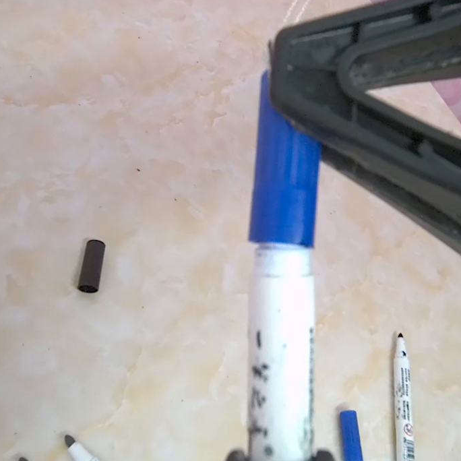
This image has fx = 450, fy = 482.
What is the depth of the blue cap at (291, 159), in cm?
9.1
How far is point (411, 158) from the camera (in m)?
0.084
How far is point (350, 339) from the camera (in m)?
0.398
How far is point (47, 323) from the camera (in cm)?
30.1
